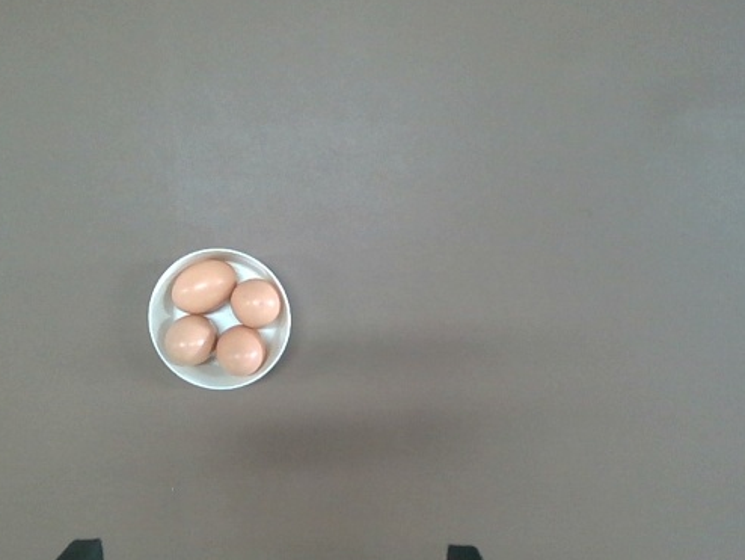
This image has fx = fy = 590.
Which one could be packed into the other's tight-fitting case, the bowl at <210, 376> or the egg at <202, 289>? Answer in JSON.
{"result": "the egg"}
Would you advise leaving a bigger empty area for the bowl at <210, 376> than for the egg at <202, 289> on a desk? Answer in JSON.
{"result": "yes"}
